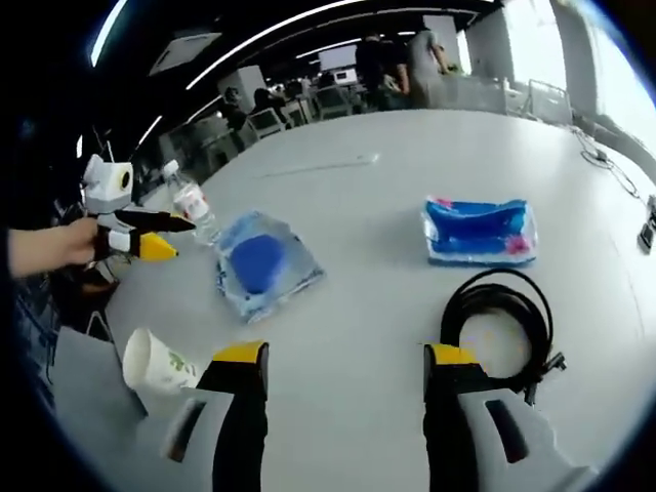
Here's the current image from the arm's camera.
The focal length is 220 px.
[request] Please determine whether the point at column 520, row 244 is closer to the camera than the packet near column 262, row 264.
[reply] Yes
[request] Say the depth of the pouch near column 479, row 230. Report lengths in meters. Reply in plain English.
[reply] From the lens, the pouch near column 479, row 230 is about 0.209 meters away.
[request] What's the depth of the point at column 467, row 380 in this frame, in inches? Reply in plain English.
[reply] From the lens, the point at column 467, row 380 is about 2.4 inches away.
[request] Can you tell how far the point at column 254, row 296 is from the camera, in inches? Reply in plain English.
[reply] Measured from the camera, the point at column 254, row 296 is 9.2 inches away.
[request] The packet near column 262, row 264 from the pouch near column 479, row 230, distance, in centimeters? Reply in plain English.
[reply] The direct distance between the packet near column 262, row 264 and the pouch near column 479, row 230 works out to 26.4 centimeters.
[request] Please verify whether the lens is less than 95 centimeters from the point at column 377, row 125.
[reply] Yes
